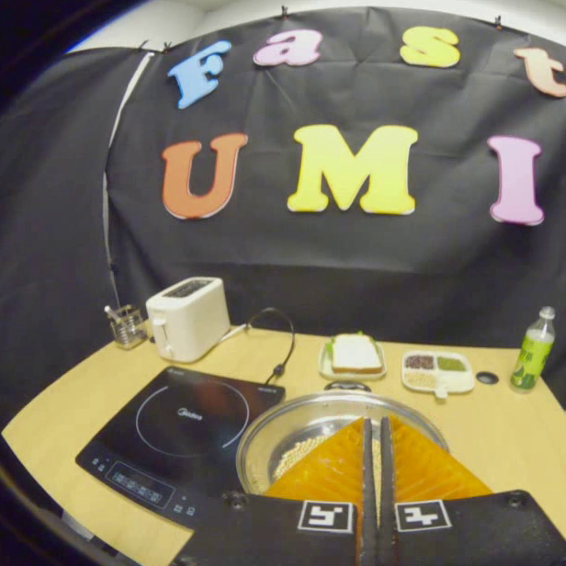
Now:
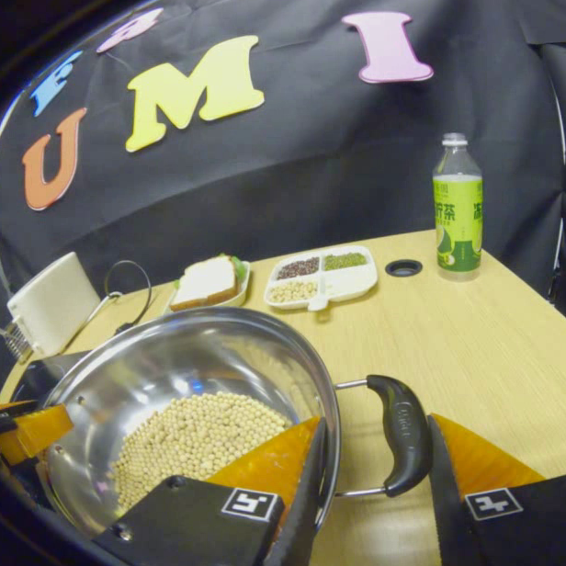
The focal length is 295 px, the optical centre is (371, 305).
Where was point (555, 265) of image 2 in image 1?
out of view
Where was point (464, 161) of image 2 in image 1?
[548, 326]
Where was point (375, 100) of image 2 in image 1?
[495, 235]
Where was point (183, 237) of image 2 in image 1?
[320, 302]
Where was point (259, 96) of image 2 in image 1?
[411, 204]
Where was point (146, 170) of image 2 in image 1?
[300, 232]
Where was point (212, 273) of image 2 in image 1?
[360, 349]
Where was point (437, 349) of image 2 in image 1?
[502, 433]
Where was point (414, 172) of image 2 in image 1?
[505, 303]
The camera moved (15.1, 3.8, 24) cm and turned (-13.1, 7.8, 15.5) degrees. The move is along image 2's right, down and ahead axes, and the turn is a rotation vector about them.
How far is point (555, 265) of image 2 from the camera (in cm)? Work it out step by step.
Same point in image 1: out of view, so can't triangulate
Depth ≈ 76.1 cm
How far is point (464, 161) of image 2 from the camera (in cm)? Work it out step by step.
Same point in image 1: (548, 326)
Lens distortion: too large to triangulate
Depth ≈ 29.0 cm
